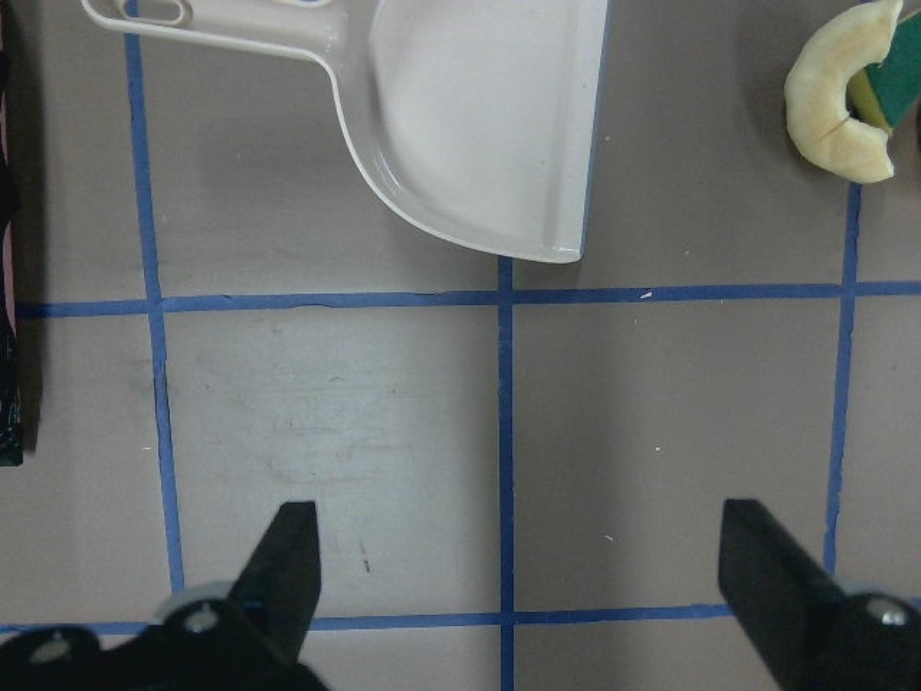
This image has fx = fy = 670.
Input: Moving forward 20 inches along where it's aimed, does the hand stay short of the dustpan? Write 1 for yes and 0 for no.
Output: 0
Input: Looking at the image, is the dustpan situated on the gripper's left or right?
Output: left
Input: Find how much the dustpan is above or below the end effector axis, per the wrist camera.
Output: up by 5.4 inches
